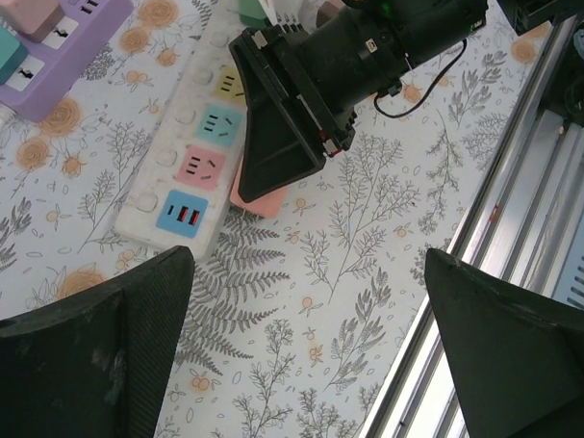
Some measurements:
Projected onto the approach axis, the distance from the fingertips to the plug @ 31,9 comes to 25 cm.
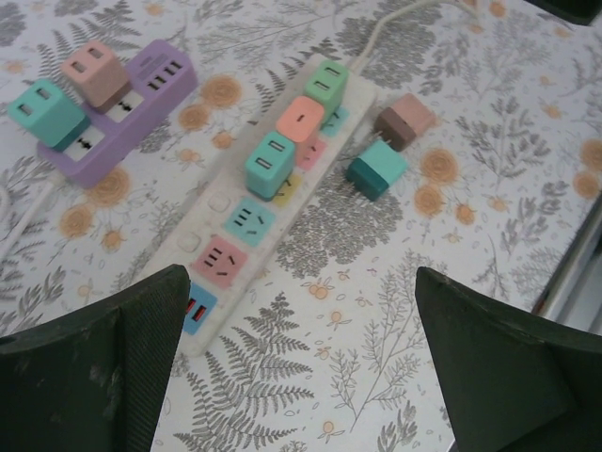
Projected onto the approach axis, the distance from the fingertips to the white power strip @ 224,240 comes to 11 cm.
